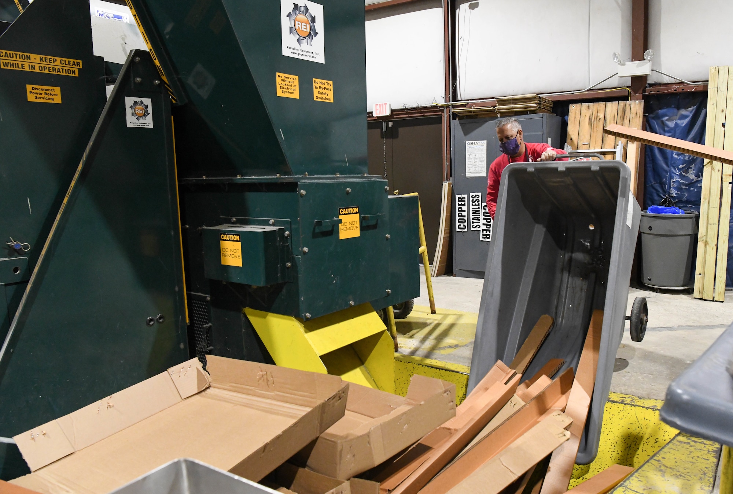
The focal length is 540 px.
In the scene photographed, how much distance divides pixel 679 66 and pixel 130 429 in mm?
5858

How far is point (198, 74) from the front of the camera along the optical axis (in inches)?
80.7

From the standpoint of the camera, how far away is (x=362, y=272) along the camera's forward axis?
7.43ft

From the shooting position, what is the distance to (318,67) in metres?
2.15

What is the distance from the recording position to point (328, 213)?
6.84 feet

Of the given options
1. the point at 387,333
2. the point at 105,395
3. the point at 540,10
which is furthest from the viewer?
the point at 540,10

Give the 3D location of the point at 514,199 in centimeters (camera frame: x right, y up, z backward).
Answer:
(71, 22, -255)

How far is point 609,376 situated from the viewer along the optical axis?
79.8 inches

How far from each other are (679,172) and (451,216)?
2421mm

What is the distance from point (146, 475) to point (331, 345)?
3.86 ft

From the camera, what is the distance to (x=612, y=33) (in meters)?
5.61

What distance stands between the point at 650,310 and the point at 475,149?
2.61m

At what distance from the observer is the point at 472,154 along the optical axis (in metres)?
6.20

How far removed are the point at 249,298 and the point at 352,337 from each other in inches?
18.1

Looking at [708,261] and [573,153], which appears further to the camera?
[708,261]

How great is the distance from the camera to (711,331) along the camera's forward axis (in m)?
3.91

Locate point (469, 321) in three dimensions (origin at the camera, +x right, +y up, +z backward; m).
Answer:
(0.80, -0.58, -4.15)

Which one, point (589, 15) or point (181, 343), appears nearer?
point (181, 343)

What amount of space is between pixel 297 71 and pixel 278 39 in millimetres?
136

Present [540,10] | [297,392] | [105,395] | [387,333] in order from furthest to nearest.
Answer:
1. [540,10]
2. [387,333]
3. [105,395]
4. [297,392]

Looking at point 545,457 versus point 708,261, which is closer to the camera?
point 545,457

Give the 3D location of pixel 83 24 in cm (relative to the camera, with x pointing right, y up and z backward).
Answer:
(-104, 82, -197)

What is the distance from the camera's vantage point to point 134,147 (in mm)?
2098
